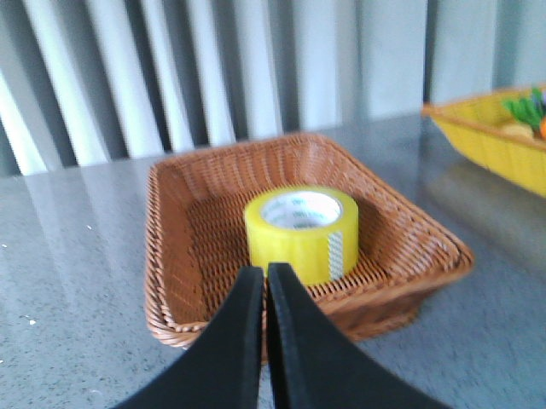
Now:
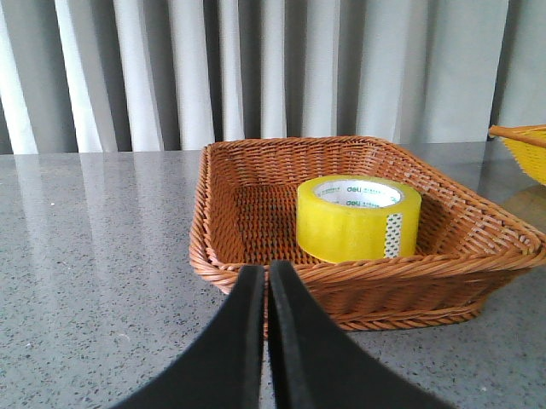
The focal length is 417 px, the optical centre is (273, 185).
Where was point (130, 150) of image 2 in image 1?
[75, 164]
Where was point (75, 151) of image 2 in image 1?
[18, 173]
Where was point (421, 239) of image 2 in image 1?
[363, 243]
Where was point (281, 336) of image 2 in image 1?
on the gripper
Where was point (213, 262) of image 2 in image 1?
[169, 324]
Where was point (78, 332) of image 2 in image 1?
[52, 394]
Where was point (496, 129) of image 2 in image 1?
[426, 111]
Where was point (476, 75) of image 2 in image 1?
[407, 49]
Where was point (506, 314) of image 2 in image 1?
[438, 311]
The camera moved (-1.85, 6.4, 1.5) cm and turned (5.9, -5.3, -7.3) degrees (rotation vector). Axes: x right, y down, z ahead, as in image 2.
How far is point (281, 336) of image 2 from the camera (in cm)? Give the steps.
In image 1: it moves with the camera, so can't triangulate
Estimated depth ≈ 8.2 cm
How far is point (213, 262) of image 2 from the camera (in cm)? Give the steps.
In image 1: (169, 324)
Lens distortion: small
Corrected for the turn = (169, 324) rotated by (-5.9, 5.3, 7.3) degrees = (186, 358)
Shift in y = 358 − 262 = 96 px
Pixels from centre = 358 − 185 = 173 px
Depth = (focal length × move down − pixels from centre × move ahead) ÷ shift = (417 × 6.4 − 173 × 1.5) ÷ 96 = (2668.8 − 259.5) ÷ 96 = 2409.3 ÷ 96 = 25.1 cm
